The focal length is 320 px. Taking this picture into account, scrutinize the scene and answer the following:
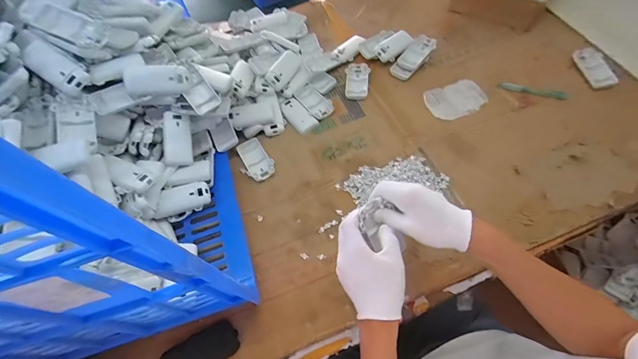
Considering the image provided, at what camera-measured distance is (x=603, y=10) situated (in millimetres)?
766

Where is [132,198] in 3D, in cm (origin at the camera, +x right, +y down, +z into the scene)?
(-28.2, 2.9, 48.3)

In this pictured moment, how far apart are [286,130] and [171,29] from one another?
0.920 feet

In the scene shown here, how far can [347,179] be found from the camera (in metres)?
0.576

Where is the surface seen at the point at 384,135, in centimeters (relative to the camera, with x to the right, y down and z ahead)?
(12.5, -8.3, 60.8)

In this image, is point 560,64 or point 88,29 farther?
point 560,64

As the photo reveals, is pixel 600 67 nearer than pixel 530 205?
No

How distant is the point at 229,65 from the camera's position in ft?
2.147

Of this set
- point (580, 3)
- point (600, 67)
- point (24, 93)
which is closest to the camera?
point (24, 93)

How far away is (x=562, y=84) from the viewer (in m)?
0.606

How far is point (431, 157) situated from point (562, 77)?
0.308 meters

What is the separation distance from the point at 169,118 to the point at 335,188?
307 millimetres

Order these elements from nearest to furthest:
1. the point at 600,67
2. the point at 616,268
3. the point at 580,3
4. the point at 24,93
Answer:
the point at 24,93 < the point at 600,67 < the point at 616,268 < the point at 580,3

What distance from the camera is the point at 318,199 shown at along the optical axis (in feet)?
1.864

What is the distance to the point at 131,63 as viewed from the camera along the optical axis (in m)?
0.500

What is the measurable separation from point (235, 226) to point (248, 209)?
0.129 ft

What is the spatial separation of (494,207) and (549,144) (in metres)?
0.166

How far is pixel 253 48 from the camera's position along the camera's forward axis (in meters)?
0.701

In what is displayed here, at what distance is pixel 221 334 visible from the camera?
47.8cm

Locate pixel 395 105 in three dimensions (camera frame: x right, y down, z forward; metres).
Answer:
(0.154, -0.149, 0.641)

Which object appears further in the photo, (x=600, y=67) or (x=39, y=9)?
(x=600, y=67)

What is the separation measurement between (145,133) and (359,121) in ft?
1.243

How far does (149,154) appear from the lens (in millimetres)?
529
